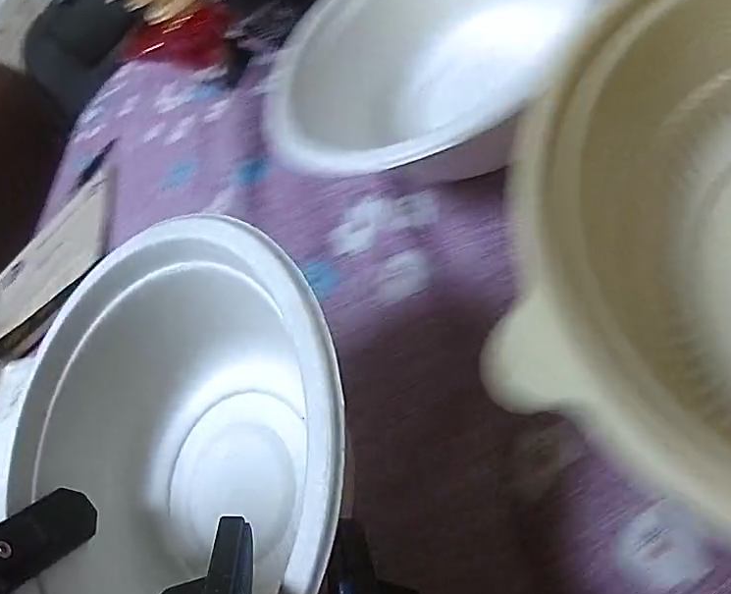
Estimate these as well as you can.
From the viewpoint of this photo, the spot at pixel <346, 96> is 9.1 inches away.
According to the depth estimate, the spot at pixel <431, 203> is 8.2 inches from the camera.
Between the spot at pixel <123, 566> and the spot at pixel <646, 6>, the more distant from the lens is the spot at pixel <123, 566>.
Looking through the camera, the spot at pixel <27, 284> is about 18.0 inches away.
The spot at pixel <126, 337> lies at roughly 6.9 inches from the camera.
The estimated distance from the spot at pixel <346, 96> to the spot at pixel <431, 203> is 2.4 inches.
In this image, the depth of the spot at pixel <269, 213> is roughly 10.7 inches.
